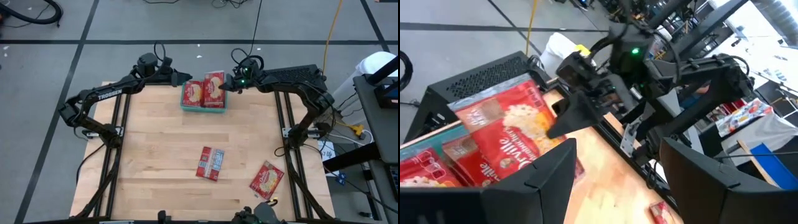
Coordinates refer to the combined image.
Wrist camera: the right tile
The gripper's remaining advance to be level with the shallow teal-green plastic tray at x=422, y=148 is 11.4 cm.
The horizontal offset in the image from the tool tip to the shallow teal-green plastic tray at x=422, y=148 is 22.5 cm left.
